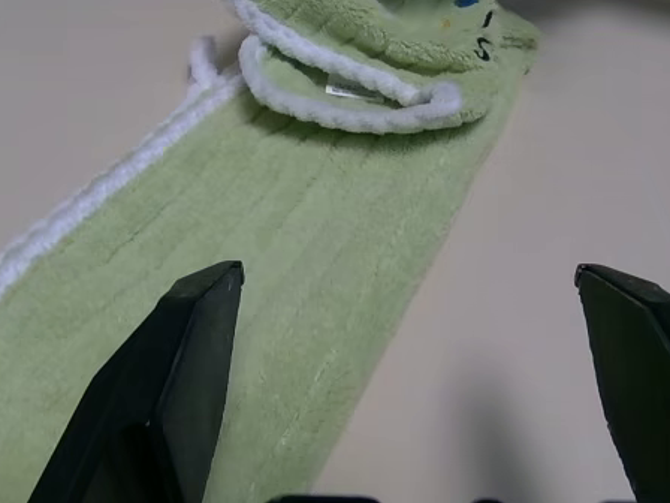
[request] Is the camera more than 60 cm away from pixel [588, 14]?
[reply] no
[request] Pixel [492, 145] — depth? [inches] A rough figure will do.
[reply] 10 in
